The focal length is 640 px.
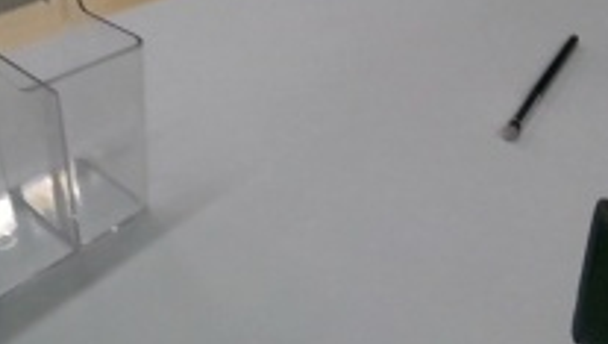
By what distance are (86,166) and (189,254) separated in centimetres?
6.0

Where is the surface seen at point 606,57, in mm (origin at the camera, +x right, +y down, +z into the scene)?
(204, -78, 467)

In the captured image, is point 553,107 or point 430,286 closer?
point 430,286

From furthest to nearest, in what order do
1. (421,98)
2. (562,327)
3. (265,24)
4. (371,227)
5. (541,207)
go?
1. (265,24)
2. (421,98)
3. (541,207)
4. (371,227)
5. (562,327)

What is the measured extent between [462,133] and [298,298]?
162 mm

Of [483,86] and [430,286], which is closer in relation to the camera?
[430,286]

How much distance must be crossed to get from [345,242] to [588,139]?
0.573ft

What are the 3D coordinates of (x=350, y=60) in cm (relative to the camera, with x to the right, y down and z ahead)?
(2.9, -7.3, 42.7)

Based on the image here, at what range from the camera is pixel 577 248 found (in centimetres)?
30.6

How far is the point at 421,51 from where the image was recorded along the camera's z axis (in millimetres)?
447

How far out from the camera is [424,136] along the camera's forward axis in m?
0.364

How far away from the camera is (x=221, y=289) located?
0.258 meters

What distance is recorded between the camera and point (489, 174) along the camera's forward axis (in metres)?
0.343

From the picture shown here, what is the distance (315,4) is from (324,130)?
0.171 metres

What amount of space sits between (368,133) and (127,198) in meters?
0.147

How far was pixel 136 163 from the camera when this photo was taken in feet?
0.874

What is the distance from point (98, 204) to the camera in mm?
258

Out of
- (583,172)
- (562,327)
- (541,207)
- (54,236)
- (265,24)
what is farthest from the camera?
(265,24)

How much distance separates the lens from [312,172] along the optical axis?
32.8 cm

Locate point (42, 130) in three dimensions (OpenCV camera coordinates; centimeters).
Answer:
(-9.3, -1.5, 21.6)

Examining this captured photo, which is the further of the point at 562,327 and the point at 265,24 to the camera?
the point at 265,24

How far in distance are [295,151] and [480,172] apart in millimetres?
96

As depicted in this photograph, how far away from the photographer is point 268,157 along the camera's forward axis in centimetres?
33.3
